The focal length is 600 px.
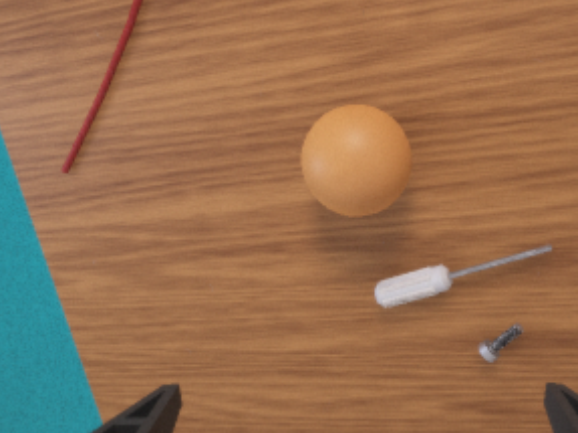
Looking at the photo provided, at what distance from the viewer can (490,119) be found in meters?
0.356

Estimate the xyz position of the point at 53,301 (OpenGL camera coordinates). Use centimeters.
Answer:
(-55.2, -20.7, -152.9)

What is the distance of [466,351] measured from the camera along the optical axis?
0.405 meters

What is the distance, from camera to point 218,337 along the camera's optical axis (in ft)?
1.592

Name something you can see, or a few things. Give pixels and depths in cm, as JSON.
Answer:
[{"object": "screwdriver", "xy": [436, 280], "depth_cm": 38.0}, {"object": "bolt", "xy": [504, 339], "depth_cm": 38.0}, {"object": "ball", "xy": [357, 160], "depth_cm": 32.9}]

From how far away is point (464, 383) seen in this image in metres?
0.412

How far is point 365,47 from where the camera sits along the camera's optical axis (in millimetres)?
375

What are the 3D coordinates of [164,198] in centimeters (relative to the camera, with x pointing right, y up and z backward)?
(-8.9, 1.2, -46.6)

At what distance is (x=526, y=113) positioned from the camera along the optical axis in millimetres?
347

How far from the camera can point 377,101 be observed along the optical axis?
381mm

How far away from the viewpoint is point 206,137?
1.435 feet
